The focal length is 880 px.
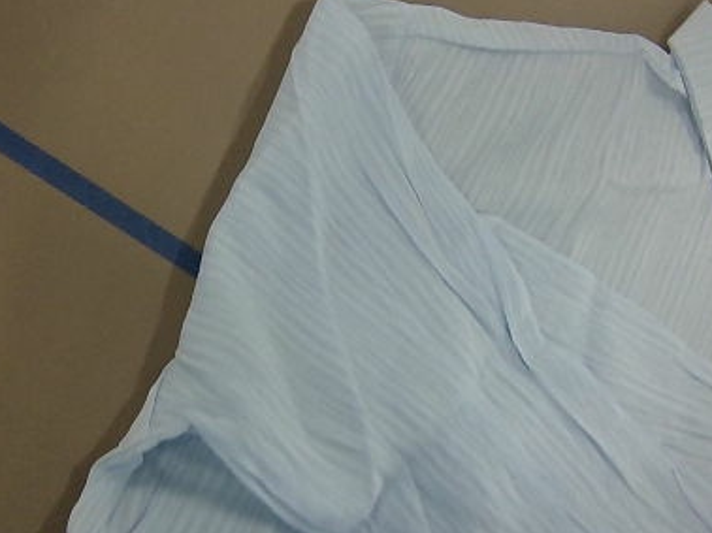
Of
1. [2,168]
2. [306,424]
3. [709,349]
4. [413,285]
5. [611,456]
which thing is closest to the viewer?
[2,168]

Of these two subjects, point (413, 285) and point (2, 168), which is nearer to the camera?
point (2, 168)

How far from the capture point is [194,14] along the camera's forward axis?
37.1 cm

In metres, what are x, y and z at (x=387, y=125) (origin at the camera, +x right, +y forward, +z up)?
(0.014, 0.401, 0.065)

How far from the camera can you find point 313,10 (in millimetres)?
394

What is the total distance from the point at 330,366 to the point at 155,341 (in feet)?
0.244

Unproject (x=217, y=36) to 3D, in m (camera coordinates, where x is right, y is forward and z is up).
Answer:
(-0.060, 0.374, 0.099)

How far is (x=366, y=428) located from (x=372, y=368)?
0.025 m

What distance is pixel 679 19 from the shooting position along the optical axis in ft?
1.597

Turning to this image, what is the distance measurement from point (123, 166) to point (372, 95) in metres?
0.120

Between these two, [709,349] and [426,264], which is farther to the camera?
[709,349]

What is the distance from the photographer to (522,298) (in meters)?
0.415

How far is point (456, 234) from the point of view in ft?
1.335

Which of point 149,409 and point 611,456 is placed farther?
point 611,456

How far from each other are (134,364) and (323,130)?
131mm

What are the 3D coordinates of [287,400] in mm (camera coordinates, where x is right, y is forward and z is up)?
(-28, 361, -55)

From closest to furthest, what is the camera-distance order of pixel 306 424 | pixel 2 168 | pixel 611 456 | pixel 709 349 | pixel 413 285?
pixel 2 168
pixel 306 424
pixel 413 285
pixel 611 456
pixel 709 349

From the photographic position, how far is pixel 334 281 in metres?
0.378

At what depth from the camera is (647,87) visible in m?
0.469

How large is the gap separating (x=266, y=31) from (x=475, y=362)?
0.573 feet

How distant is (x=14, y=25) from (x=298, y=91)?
0.394 feet

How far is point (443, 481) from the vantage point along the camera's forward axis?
383 millimetres

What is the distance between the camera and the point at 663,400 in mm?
439
